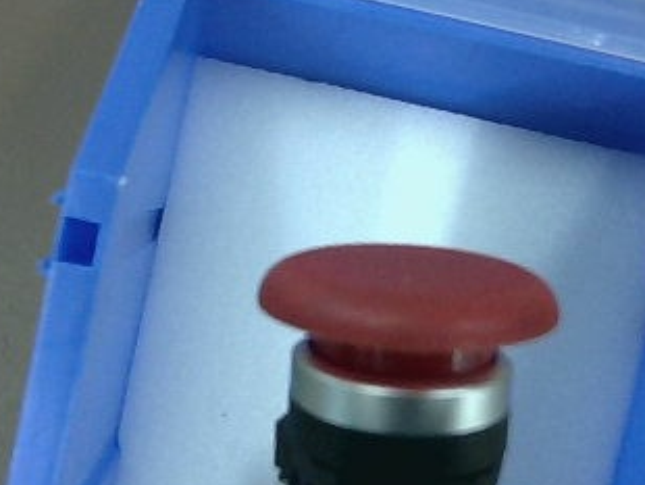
**Okay, the spot at column 358, row 277 versus the spot at column 440, row 3: which one's closer to the camera?**
spot at column 358, row 277

**closer one? the spot at column 431, row 336 / the spot at column 94, row 429**
spot at column 431, row 336

**Let me know the depth of the spot at column 15, row 223. (Unit: meters)**
0.354

**From the camera, how far is the spot at column 531, row 217, in meters?**
0.340

